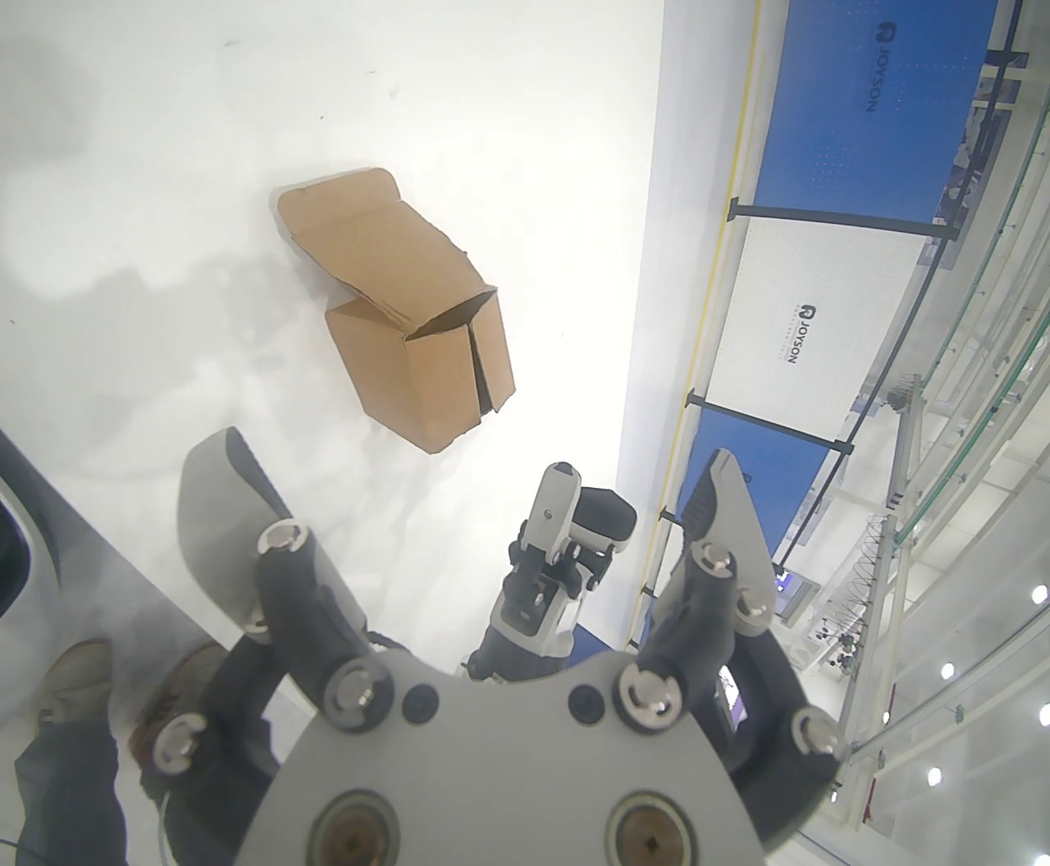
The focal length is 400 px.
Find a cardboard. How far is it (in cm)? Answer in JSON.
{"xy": [421, 344], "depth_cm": 21.1}
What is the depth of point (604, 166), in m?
0.403
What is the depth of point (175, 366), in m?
0.197
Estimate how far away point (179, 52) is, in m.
0.151
